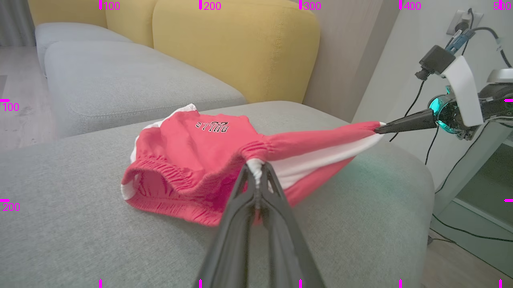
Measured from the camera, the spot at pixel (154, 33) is 131.2 centimeters away.
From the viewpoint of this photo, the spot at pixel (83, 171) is 23.1 centimeters away.
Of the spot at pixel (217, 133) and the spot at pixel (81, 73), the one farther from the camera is the spot at pixel (81, 73).
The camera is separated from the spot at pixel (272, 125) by 44.9 centimeters.
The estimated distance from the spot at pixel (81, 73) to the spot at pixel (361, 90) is 116.3 centimeters.
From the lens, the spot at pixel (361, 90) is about 98.8 centimeters away.
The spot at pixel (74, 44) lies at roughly 92.1 centimeters from the camera.
